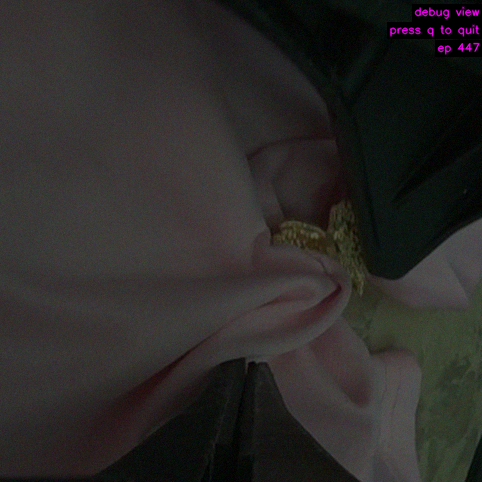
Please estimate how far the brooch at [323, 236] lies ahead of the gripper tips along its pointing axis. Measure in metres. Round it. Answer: 0.04 m
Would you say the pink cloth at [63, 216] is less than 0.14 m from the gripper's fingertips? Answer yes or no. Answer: yes
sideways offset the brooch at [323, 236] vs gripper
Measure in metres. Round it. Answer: 0.02 m right
